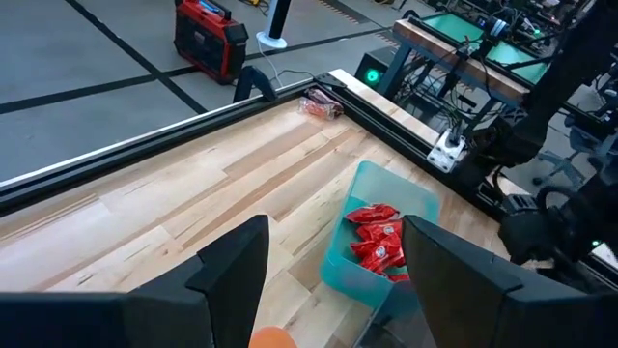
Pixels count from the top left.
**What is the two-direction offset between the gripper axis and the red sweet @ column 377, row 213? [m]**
0.09 meters to the right, then 0.15 meters down

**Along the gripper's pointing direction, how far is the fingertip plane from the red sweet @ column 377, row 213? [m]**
0.32 meters

